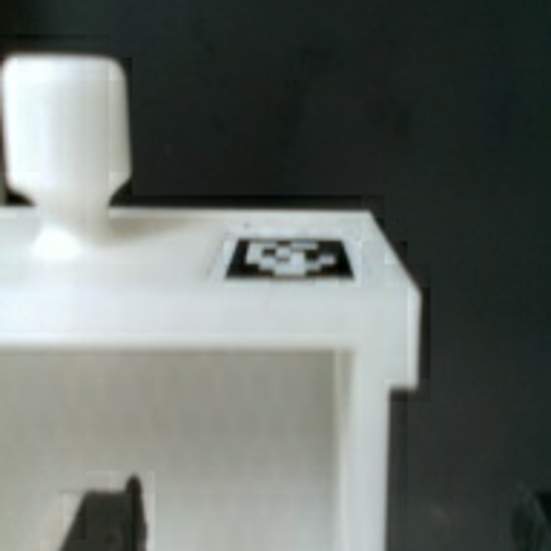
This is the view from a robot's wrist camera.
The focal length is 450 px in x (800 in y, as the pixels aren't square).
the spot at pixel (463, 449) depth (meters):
0.16
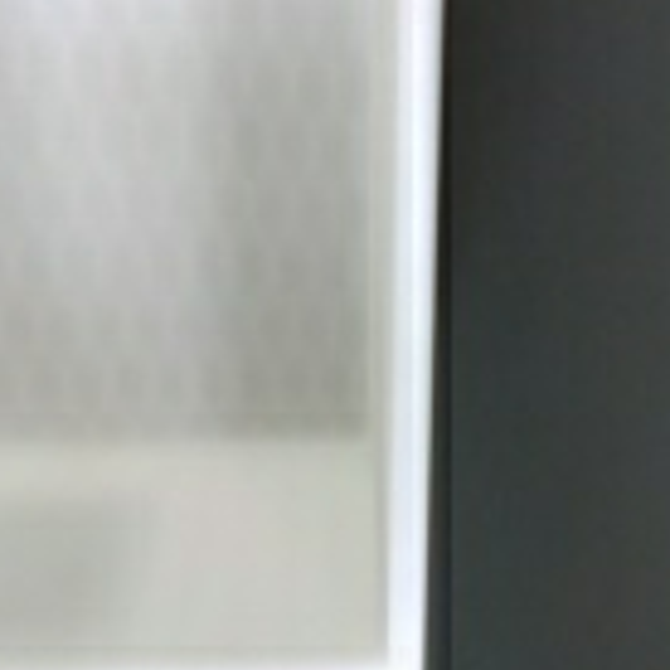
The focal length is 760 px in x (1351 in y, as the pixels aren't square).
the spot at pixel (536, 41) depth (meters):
0.13
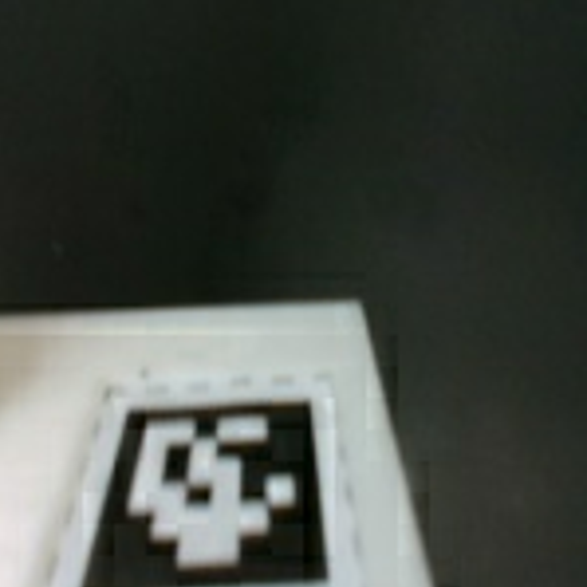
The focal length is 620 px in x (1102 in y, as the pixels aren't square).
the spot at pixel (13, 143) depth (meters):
0.12
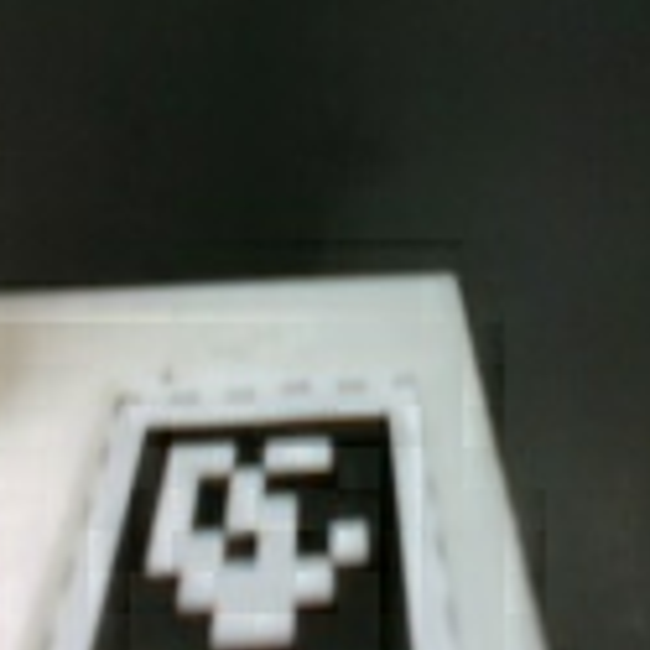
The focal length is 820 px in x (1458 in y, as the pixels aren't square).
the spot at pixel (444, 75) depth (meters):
0.12
